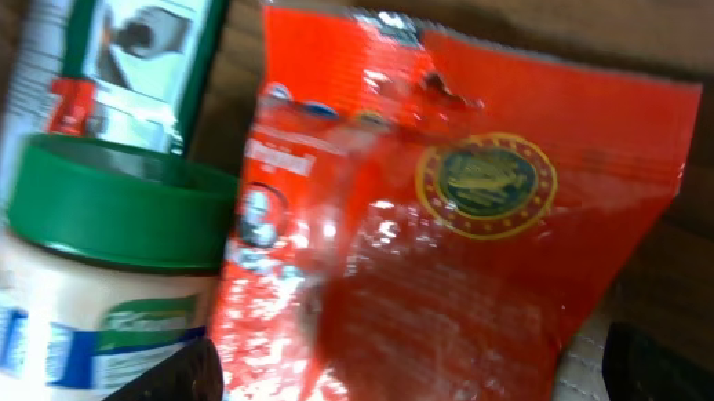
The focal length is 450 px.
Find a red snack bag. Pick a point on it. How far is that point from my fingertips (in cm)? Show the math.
Where the fingertips would meet: pixel (400, 372), depth ≈ 9.5 cm
Red snack bag: pixel (465, 163), depth ≈ 9.9 cm
Ahead = object depth - fingertip depth = 9.9 - 9.5 = 0.4 cm
Right of the fingertips ≈ 1.4 cm
Down from the fingertips ≈ -4.5 cm
Distance = √(ahead² + right² + down²) = √(0.4² + 1.4² + (-4.5)²) = 4.7 cm
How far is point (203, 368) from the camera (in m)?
0.089
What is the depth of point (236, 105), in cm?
17.2
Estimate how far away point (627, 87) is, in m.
0.097
